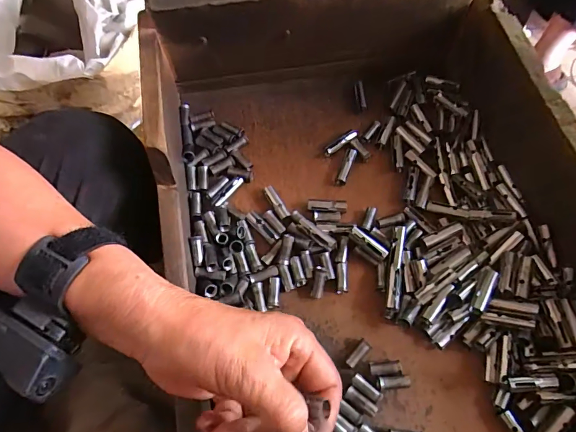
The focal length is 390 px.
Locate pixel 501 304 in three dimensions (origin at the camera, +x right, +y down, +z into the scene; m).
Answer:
(0.171, 0.071, 0.315)

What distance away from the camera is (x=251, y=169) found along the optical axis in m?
0.391

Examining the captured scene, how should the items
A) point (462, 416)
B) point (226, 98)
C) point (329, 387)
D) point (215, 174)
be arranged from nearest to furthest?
point (329, 387) → point (462, 416) → point (215, 174) → point (226, 98)

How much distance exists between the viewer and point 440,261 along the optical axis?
0.336 m

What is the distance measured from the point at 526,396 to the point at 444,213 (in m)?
0.159

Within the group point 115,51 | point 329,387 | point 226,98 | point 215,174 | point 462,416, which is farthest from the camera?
point 115,51

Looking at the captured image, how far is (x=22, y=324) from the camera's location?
9.21 inches

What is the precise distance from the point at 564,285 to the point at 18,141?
45.3 cm

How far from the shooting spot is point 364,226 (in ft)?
1.187

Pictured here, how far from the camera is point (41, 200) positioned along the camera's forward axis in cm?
25.6

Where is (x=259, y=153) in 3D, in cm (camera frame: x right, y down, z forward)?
(-3.0, -6.6, 41.5)

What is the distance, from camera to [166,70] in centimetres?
39.5

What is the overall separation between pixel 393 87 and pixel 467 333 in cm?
26.7

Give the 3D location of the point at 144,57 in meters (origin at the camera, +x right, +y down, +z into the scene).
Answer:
(-0.122, -0.134, 0.335)

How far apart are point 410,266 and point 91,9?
532 millimetres

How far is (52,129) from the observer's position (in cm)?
32.2

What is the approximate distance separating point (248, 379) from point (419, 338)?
0.192 meters

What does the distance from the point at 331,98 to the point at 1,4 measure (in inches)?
24.89

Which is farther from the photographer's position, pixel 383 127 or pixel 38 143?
pixel 383 127

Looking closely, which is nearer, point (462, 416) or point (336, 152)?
point (462, 416)

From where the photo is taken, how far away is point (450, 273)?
1.050 ft

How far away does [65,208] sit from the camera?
260 mm

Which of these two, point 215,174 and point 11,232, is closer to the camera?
point 11,232
